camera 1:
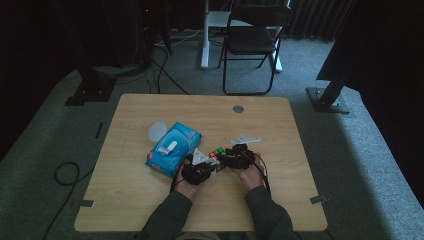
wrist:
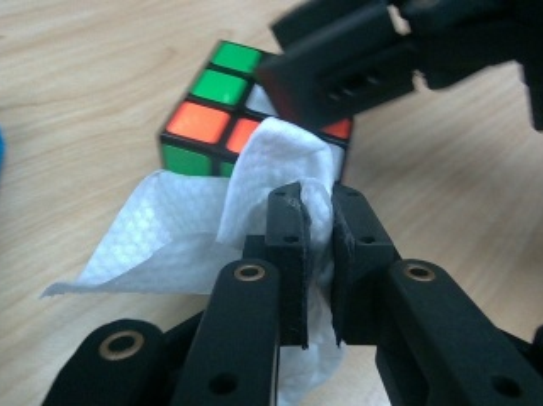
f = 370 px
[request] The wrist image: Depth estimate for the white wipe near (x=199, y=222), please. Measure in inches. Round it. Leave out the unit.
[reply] 4
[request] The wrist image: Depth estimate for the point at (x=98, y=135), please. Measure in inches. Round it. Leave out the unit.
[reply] 7
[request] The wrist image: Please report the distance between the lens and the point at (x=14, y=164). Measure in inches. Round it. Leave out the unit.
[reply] 6
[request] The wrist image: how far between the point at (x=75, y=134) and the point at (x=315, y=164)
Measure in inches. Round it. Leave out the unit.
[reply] 5
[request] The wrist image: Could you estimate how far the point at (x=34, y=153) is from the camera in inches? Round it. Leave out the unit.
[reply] 7
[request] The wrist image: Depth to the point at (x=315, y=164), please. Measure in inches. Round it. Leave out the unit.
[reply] 3
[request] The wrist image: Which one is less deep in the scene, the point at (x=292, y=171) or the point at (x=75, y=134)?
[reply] point at (x=292, y=171)
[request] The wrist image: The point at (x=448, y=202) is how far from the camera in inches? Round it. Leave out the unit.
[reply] 7
